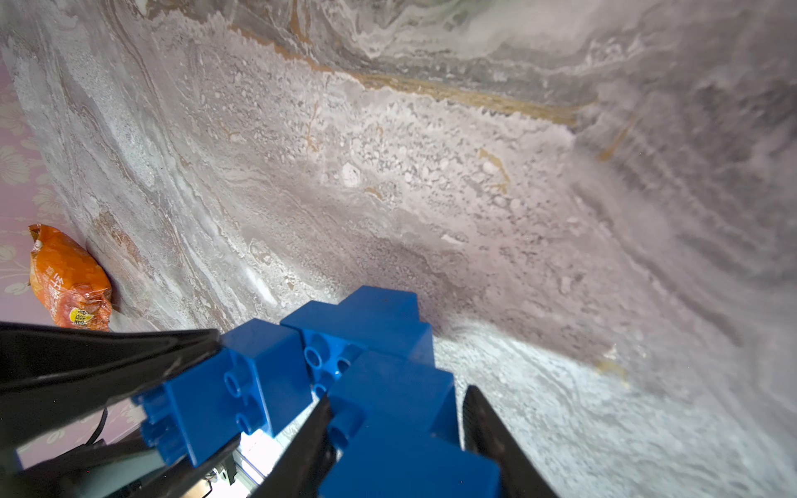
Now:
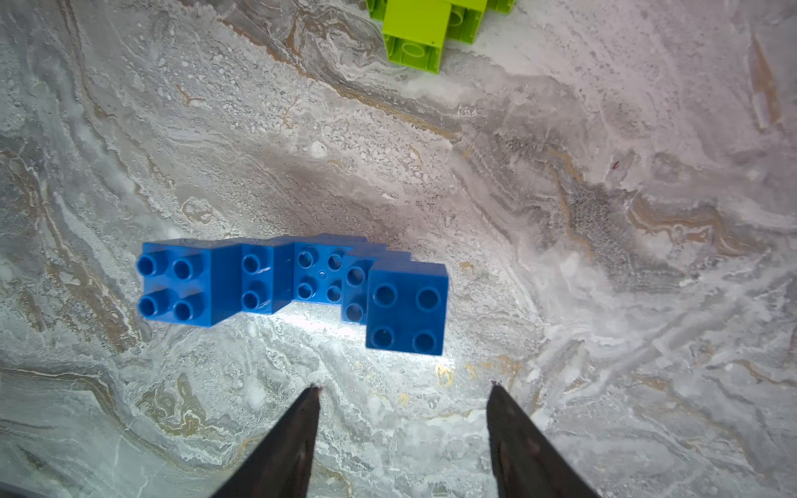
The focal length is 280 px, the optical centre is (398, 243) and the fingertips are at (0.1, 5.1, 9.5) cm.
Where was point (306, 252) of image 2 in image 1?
[313, 349]
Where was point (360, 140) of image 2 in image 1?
[400, 153]
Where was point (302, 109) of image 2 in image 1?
[324, 121]
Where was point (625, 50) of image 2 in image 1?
out of view
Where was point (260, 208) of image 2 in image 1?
[306, 251]
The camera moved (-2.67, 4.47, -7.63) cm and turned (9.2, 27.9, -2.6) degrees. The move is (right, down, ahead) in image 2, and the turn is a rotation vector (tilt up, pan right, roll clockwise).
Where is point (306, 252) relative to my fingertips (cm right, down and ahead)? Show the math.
Same point in image 1: (313, 349)
Lens distortion: small
Without the rotation = (313, 349) rotated by (-9.2, -27.9, 2.6) degrees = (89, 449)
Disparity in x = 89 - 306 = -217 px
Pixels from centre = 89 - 398 = -309 px
Depth = (focal length * move right - pixels from centre * move ahead) / disparity = (280 * (-2.67) - (-309) * (-7.63)) / (-217) = (-747.6 - 2357.67) / (-217) = -3105.27 / (-217) = 14.3 cm
Right of the camera = (x - centre x) * depth / focal length = (306 - 398) * 14.3 / 280 = -4.7 cm
Down from the camera = (y - centre y) * depth / focal length = (252 - 243) * 14.3 / 280 = 0.5 cm
From the fingertips = (right, down, depth) - fingertips = (-4.7, 0.5, 14.3) - (0.1, 5.1, 9.5) = (-4.8, -4.6, 4.8) cm
Would the fingertips close on that exact spot? no
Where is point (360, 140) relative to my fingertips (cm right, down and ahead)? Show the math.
Same point in image 1: (400, 153)
Lens distortion: small
Without the rotation = (400, 153) rotated by (-9.2, -27.9, 2.6) degrees = (259, 191)
Disparity in x = 259 - 360 = -101 px
Pixels from centre = 259 - 398 = -139 px
Depth = (focal length * move right - pixels from centre * move ahead) / disparity = (280 * (-2.67) - (-139) * (-7.63)) / (-101) = (-747.6 - 1060.57) / (-101) = -1808.17 / (-101) = 17.9 cm
Right of the camera ~ -2.5 cm
Down from the camera ~ -6.1 cm
From the fingertips = (right, down, depth) - fingertips = (-2.5, -6.1, 17.9) - (0.1, 5.1, 9.5) = (-2.6, -11.2, 8.4) cm
Would the fingertips close on that exact spot? no
